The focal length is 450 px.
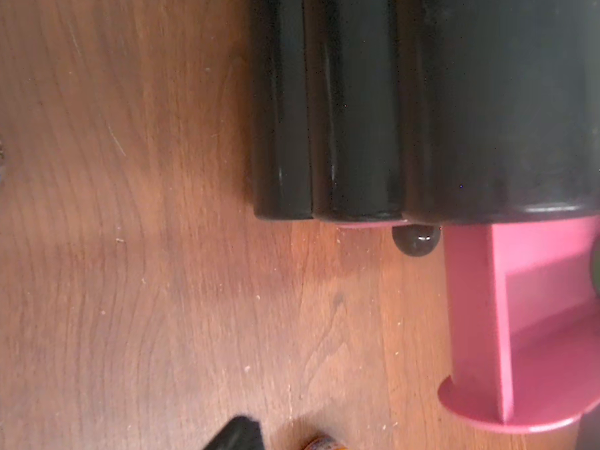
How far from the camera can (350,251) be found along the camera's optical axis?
11.53 inches

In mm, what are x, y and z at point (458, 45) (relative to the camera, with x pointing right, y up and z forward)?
(43, 46, 113)

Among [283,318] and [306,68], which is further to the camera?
[283,318]

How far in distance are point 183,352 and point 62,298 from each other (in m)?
0.057

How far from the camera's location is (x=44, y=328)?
226 millimetres

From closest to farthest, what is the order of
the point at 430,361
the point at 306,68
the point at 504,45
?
1. the point at 504,45
2. the point at 306,68
3. the point at 430,361

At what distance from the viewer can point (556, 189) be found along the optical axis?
0.350 feet

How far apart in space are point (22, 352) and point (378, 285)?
17.8 cm

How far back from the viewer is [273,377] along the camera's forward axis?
0.896ft

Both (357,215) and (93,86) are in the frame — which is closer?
(357,215)

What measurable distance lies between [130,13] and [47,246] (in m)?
0.104

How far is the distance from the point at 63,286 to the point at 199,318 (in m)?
0.059

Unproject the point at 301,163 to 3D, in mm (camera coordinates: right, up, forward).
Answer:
(2, 27, 212)

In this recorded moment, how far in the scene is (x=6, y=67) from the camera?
215 mm

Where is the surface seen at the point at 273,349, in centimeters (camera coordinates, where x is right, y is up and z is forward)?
(-1.0, -6.4, 27.2)

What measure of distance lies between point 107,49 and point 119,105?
0.079ft

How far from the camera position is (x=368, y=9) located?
159 mm

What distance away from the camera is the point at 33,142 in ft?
0.724

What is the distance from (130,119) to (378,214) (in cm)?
13.3

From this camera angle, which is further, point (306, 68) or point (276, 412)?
point (276, 412)

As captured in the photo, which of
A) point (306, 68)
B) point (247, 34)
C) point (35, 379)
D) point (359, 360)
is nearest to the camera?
point (306, 68)

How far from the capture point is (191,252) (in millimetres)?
250

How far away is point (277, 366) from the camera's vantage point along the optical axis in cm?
27.4
